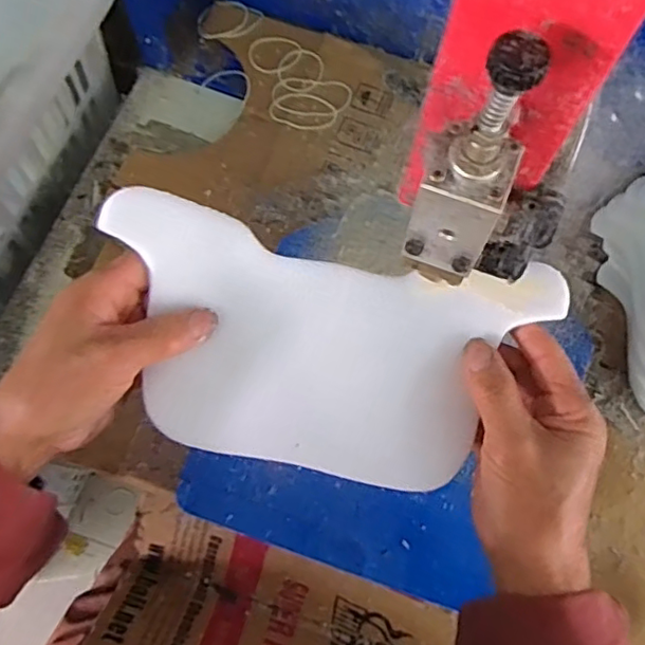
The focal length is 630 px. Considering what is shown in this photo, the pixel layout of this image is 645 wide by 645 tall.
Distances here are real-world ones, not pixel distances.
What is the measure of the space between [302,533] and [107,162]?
393 mm

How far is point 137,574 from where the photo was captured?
55.2 centimetres

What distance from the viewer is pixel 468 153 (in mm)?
242

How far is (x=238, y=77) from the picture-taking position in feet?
2.12

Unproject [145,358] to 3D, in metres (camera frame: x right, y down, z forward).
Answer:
(-0.094, 0.019, 0.333)

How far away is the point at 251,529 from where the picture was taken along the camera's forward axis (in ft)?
1.67

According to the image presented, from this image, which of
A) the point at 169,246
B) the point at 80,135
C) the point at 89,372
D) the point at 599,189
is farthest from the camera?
the point at 80,135

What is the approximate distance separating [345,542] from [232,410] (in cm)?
21.0

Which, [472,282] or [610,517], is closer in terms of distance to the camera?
[472,282]

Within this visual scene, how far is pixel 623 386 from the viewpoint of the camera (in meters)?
0.55

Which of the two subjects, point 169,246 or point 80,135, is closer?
point 169,246

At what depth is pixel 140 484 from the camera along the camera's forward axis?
51.9 centimetres

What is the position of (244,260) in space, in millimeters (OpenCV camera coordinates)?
(-45, -35, 360)

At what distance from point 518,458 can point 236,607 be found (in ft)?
1.11

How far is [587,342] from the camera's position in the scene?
0.57 meters

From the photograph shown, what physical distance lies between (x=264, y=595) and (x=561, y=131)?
0.47 meters

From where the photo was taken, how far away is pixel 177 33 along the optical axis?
65.7 cm

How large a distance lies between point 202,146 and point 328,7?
0.19 m

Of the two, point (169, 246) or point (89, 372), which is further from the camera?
point (169, 246)

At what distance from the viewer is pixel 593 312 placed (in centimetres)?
57.6

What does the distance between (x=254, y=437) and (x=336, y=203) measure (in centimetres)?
30.8

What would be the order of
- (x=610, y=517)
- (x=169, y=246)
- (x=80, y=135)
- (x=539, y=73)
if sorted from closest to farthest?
(x=539, y=73) < (x=169, y=246) < (x=610, y=517) < (x=80, y=135)

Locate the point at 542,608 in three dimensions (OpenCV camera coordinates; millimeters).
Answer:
(110, 143, 315)
